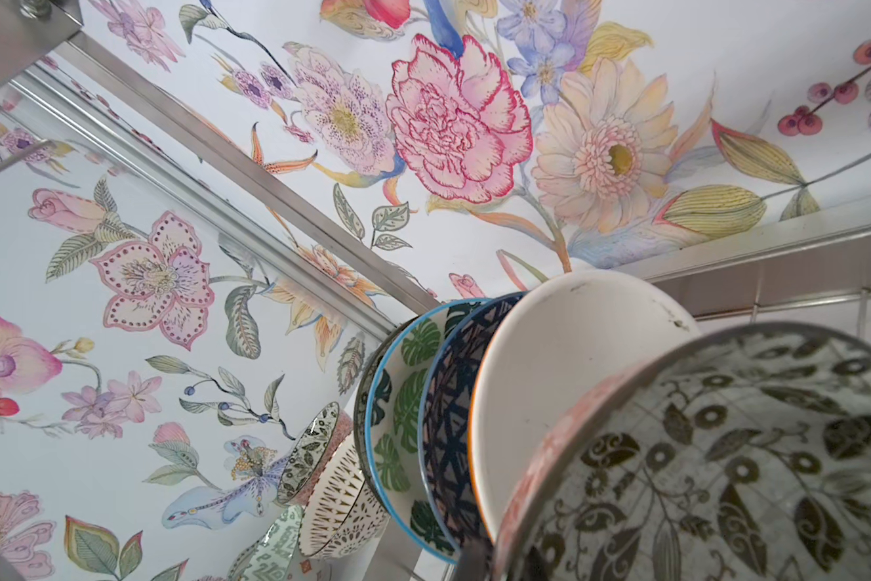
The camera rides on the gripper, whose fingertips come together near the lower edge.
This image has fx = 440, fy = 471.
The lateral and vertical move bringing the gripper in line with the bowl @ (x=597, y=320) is 4.2 centimeters right and 0.9 centimeters up.
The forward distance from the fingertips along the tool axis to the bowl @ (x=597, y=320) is 9.1 centimeters.
